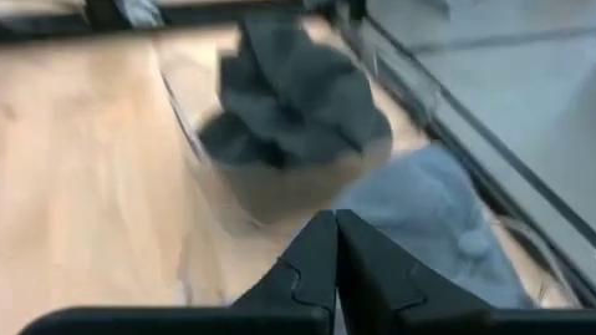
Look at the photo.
How far away does the dark hat near [291, 105] sit from the point where this was shot, in millimetres? Number only.
=> 345
How far away does the grey hat near [427, 217] sit from the point where this was shot, in millimetres? Number only.
=> 235
How far away does the spot at pixel [169, 47] sit from the point where this was shot, in millimetres? Number only.
=> 590
How far away does the spot at pixel [96, 257] sit from the point where this was shot, in millimetres? Number only.
=> 352
How far away does the spot at pixel [541, 105] sit from the point where this was shot, in millimetres? Number only.
=> 2079
How far away does the spot at pixel [162, 40] sit from the point where this was shot, in millimetres? Number only.
=> 604
I'm trying to figure out how much farther back the spot at pixel [528, 71] is than the spot at pixel [136, 184]. Any idea, in millimetres? Number only.
=> 1887
The grey hat near [427, 217] and the dark hat near [291, 105]: distance, in millimetres? Number only.
=> 160
